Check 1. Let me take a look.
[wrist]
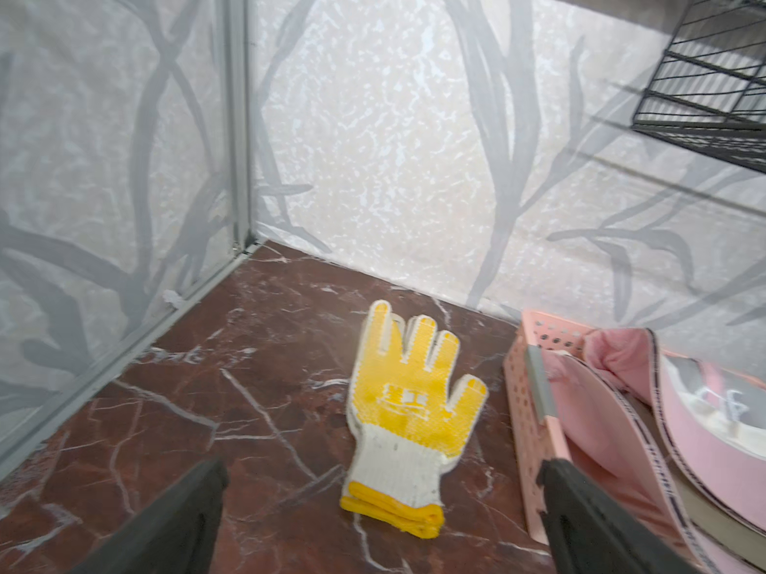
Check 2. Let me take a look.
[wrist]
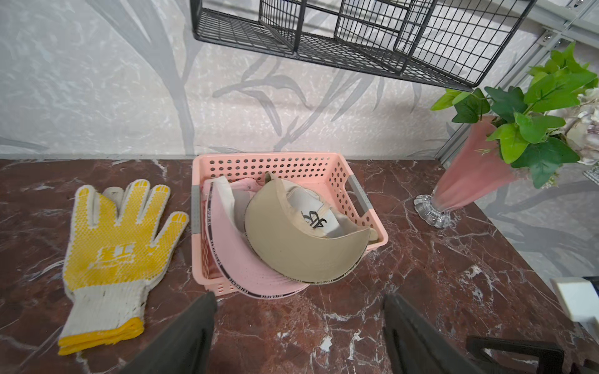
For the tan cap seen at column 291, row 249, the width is 16 centimeters.
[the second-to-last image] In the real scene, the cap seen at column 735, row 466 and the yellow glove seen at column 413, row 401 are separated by 26 centimeters, point to point.
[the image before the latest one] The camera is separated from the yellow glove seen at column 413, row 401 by 33 centimeters.
